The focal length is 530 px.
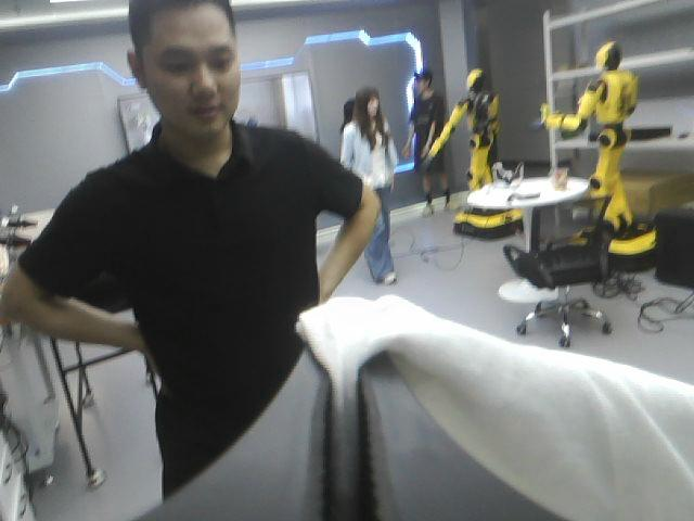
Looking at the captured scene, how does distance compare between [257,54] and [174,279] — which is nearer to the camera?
[174,279]

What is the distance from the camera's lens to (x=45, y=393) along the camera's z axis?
3.198 metres

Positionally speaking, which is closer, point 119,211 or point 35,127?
point 119,211

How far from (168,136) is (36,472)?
2.813 m

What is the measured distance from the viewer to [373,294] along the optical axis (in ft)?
13.637

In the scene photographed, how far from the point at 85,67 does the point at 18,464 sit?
3.252m

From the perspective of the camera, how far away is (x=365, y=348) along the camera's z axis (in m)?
0.107

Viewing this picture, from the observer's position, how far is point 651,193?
4.022 meters

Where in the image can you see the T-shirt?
[521, 403]

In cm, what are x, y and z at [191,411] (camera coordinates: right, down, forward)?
(-27.8, 32.7, 99.0)

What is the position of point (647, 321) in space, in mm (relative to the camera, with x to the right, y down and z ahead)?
(1721, 497, 3057)

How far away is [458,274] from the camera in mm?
4433

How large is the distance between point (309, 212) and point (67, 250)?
0.389 meters

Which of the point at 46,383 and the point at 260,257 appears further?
the point at 46,383

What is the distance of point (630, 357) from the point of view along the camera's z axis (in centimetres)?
274.1

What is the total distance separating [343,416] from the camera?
98 millimetres

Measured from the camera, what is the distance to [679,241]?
3376 millimetres

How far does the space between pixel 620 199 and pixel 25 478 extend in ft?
12.894
